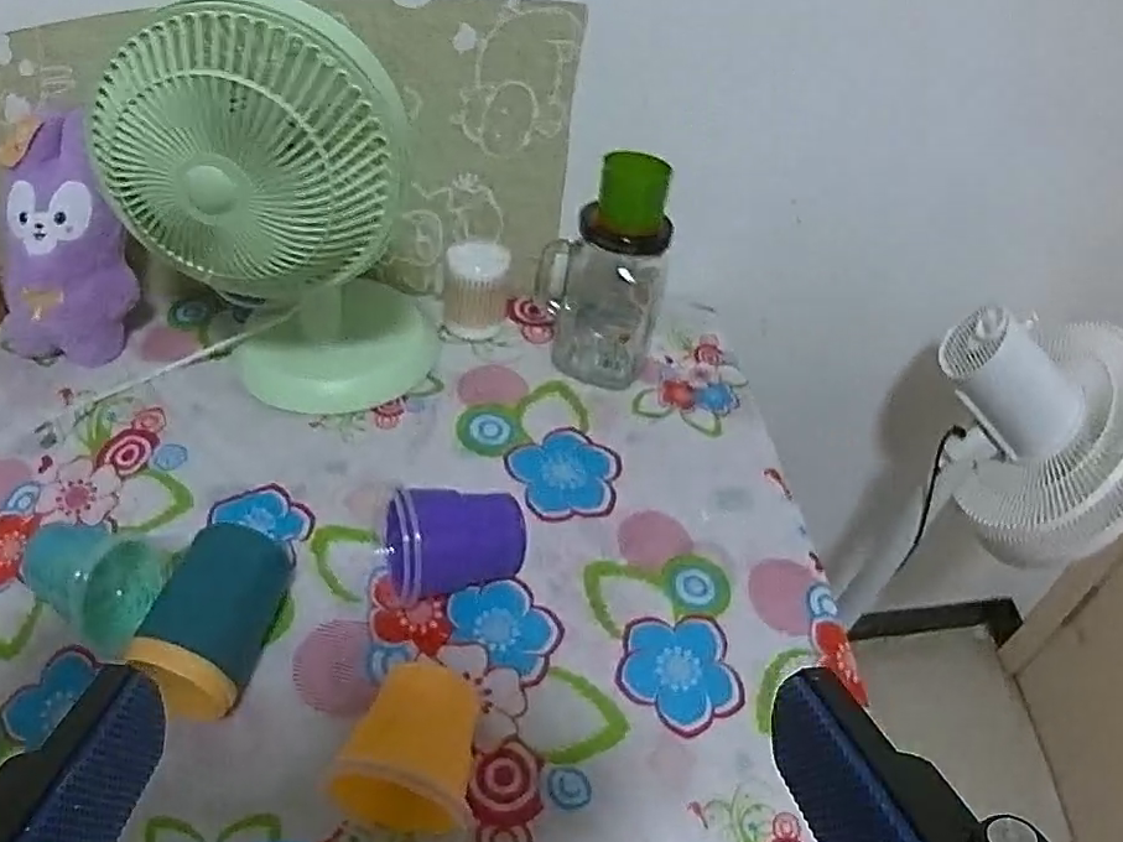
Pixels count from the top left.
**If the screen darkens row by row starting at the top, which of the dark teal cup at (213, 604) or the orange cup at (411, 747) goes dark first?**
the dark teal cup

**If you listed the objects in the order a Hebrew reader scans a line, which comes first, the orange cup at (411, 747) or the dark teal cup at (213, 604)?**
the orange cup

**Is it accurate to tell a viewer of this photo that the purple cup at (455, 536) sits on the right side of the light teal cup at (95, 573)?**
yes

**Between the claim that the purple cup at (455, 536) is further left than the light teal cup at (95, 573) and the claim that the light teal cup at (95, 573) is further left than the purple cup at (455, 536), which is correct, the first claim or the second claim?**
the second claim

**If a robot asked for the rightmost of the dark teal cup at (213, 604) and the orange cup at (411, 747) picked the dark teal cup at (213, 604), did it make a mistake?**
yes

